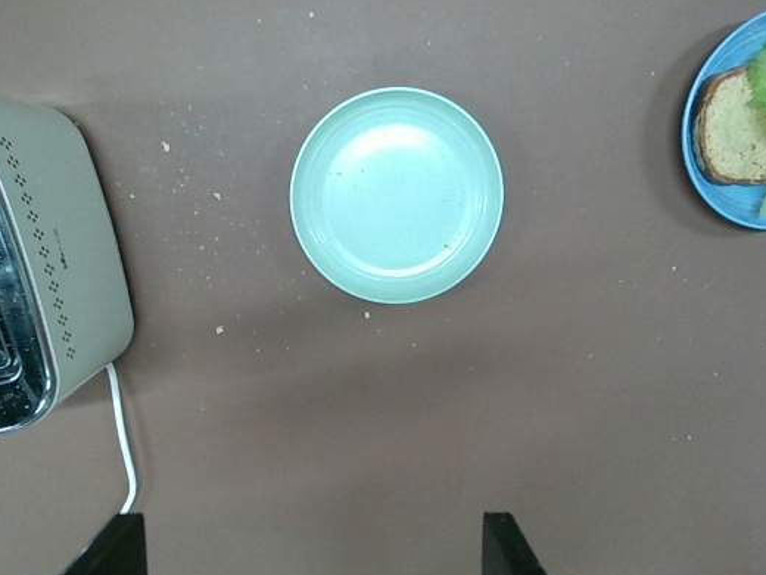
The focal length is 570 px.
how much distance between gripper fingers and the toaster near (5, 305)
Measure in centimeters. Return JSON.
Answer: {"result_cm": 33.0}
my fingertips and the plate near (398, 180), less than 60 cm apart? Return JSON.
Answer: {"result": true}
